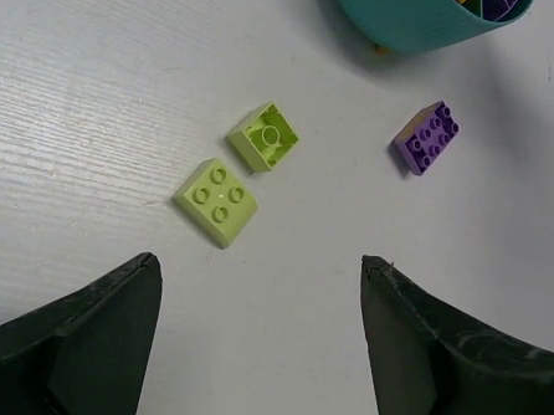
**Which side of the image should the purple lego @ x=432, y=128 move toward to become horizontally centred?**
Left

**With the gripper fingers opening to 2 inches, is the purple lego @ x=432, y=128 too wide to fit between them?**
Nope

